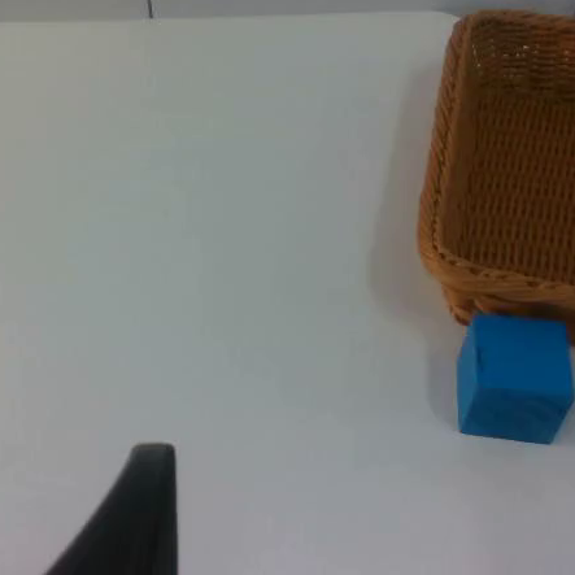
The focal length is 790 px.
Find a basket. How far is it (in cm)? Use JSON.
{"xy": [513, 199], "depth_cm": 56.0}
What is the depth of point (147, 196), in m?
0.60
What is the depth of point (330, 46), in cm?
71.6
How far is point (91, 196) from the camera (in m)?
0.60
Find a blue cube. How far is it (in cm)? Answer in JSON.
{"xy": [517, 393], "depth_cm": 41.5}
